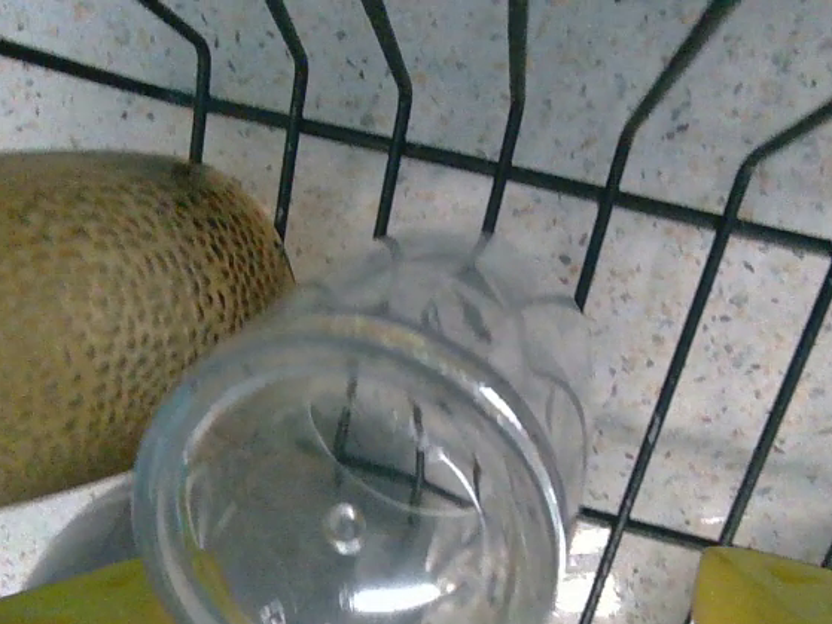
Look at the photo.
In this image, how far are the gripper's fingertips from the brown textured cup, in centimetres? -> 6.9 centimeters
